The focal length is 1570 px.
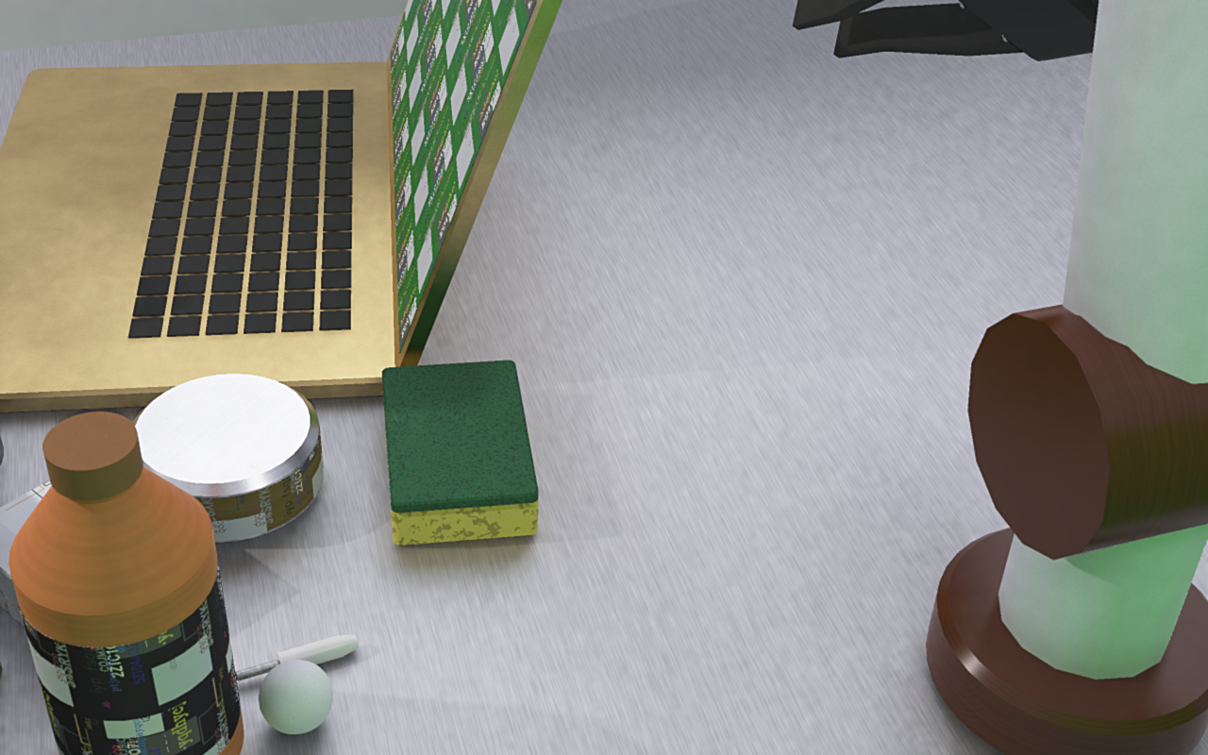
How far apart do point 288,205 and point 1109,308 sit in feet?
1.694

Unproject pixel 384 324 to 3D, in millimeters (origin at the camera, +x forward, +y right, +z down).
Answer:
(808, -113, -27)

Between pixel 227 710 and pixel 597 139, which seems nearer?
pixel 227 710

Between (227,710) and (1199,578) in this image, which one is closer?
(227,710)

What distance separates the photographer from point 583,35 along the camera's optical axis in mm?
1115

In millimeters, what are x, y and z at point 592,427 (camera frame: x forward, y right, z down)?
(767, -6, 24)

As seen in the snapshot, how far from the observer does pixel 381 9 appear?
1194mm

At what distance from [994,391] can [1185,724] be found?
0.490ft

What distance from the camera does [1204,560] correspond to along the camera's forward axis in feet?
2.325

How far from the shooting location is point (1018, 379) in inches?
21.87

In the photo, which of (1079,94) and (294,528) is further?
(1079,94)

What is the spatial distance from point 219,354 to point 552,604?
23.0 centimetres

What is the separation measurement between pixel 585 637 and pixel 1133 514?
23.6 centimetres

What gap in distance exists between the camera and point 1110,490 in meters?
0.516

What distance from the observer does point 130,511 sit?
51.7cm

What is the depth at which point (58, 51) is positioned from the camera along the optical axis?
1.064 metres

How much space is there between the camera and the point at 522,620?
663 mm
